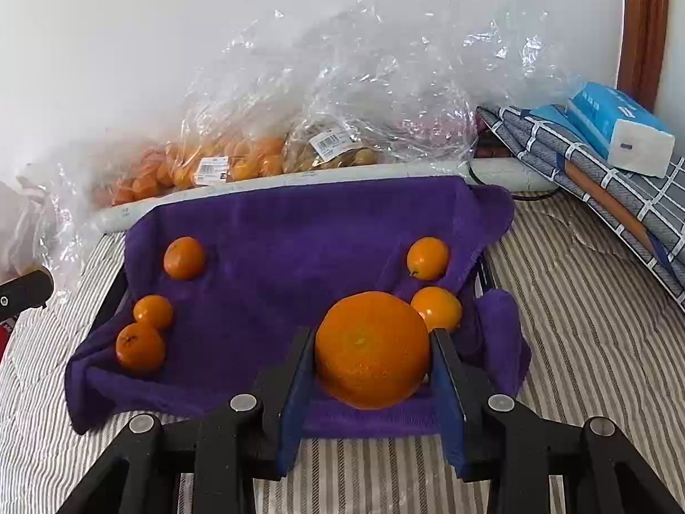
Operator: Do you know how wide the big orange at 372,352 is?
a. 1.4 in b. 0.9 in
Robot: a
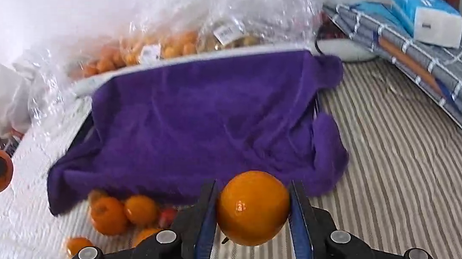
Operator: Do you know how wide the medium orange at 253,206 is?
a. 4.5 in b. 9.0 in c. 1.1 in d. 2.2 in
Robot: c
